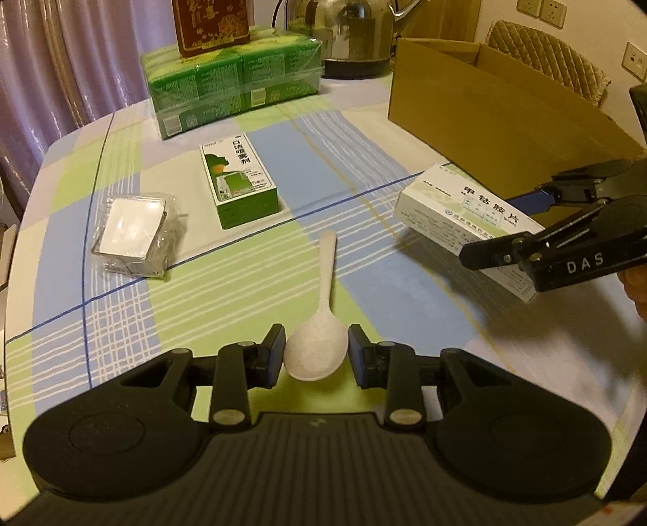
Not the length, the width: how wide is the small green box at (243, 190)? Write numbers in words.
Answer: Fifty-three millimetres
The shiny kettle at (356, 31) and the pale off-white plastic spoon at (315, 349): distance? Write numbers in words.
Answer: Five hundred fifty-nine millimetres
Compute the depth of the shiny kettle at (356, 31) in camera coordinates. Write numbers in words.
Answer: Four hundred forty-seven millimetres
